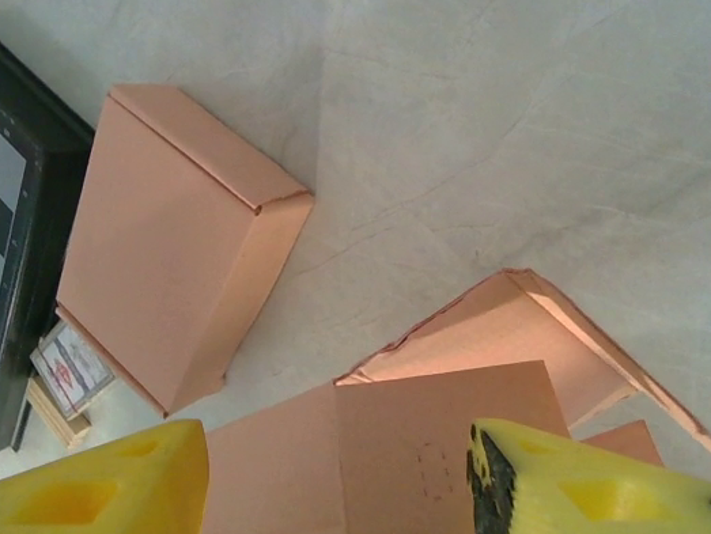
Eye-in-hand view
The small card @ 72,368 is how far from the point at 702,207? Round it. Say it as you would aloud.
Thirty-eight centimetres.
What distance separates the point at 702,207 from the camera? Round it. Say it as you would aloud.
Nineteen centimetres.
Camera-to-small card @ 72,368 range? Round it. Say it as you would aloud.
Thirty-seven centimetres.
